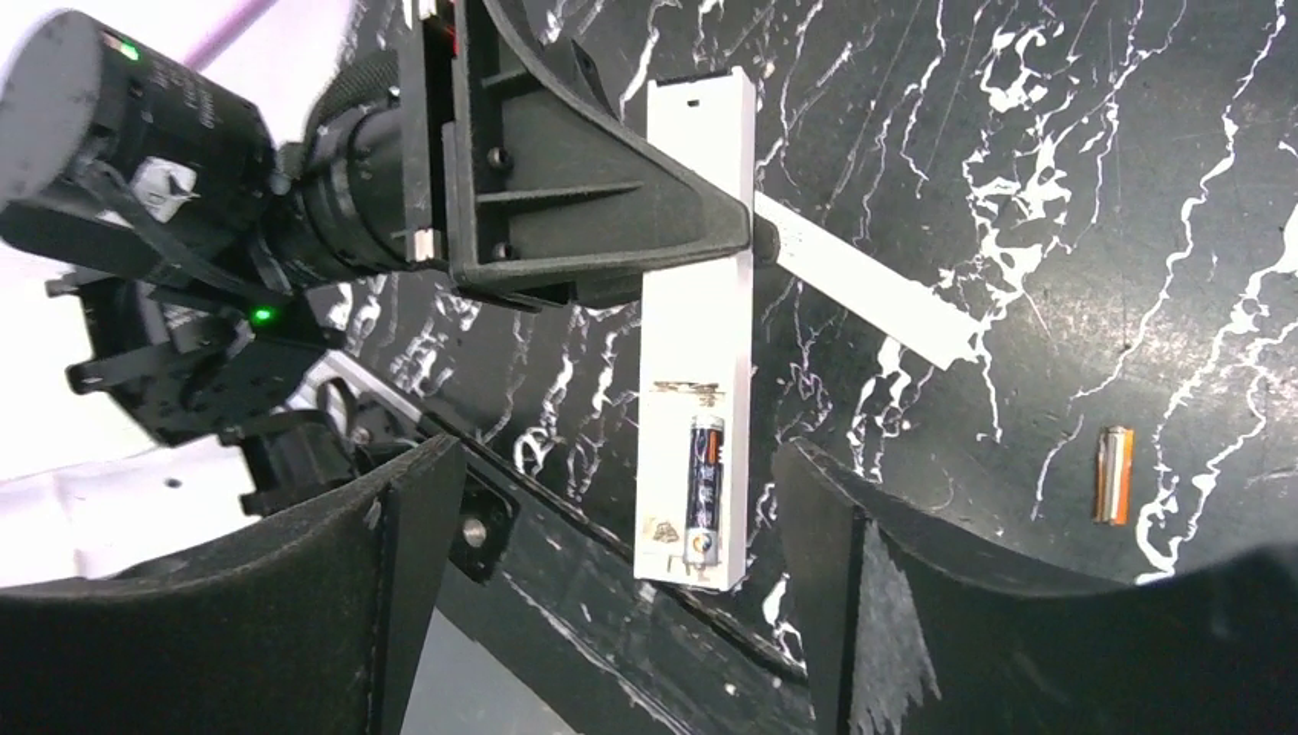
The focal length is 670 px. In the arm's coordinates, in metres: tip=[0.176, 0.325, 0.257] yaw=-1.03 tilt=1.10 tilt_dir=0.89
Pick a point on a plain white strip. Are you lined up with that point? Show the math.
Plain white strip: pixel (894, 302)
Going straight down, the gripper lands at: (712, 452)
Gap right in the image ≈ 0.010 m
Gap up in the image ≈ 0.078 m
Image right, in the arm's axes = (cos(yaw), sin(yaw)) = (cos(-1.03), sin(-1.03)) = (0.515, -0.857)
Image up, in the arm's axes = (-sin(yaw), cos(yaw)) = (0.857, 0.515)
Move = gap right × image right + gap up × image up = 0.010 × (0.515, -0.857) + 0.078 × (0.857, 0.515) = (0.072, 0.032) m
Target = tip + move = (0.176, 0.325) + (0.072, 0.032) = (0.248, 0.357) m
Distance to move = √(0.072² + 0.032²) = 0.079 m
Lined up (within 0.02 m)? 0.079 ≥ 0.02, so no
